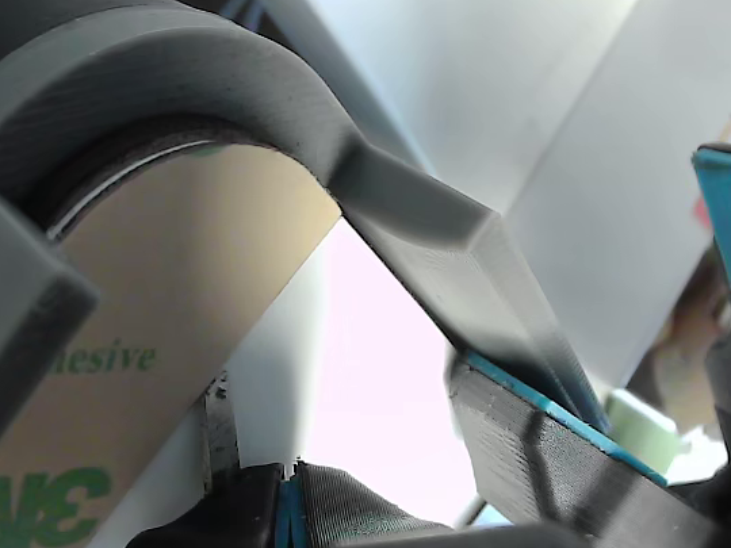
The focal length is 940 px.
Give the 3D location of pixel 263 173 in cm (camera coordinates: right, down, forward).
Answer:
(-1.1, -1.1, 9.9)

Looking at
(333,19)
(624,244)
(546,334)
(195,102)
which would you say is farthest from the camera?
(624,244)

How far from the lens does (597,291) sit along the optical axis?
12.81 inches

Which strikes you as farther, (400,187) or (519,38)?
(519,38)

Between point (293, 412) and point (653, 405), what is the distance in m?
0.276

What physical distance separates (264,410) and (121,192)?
45mm

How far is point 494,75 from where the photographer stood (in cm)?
30.2

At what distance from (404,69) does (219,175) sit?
0.184m

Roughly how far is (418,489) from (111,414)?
0.079 m

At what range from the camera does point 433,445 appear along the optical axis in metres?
0.160

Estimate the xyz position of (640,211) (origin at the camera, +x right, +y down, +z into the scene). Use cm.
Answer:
(9.9, -2.3, 32.5)

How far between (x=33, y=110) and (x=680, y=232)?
27.4 centimetres

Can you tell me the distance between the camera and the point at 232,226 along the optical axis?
9.9cm

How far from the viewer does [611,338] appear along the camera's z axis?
318 mm

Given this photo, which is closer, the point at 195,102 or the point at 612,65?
the point at 195,102

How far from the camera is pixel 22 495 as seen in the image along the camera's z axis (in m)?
0.093

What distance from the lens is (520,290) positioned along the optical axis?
12.2cm

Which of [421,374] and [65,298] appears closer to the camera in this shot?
[65,298]

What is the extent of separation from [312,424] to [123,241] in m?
0.051

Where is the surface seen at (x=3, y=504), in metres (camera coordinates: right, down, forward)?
(-0.039, 0.025, 0.091)

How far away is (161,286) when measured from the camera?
0.313 feet

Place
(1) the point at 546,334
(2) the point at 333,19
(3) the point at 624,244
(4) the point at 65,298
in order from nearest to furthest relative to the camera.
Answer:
(4) the point at 65,298 < (1) the point at 546,334 < (2) the point at 333,19 < (3) the point at 624,244

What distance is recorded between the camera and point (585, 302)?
327 mm
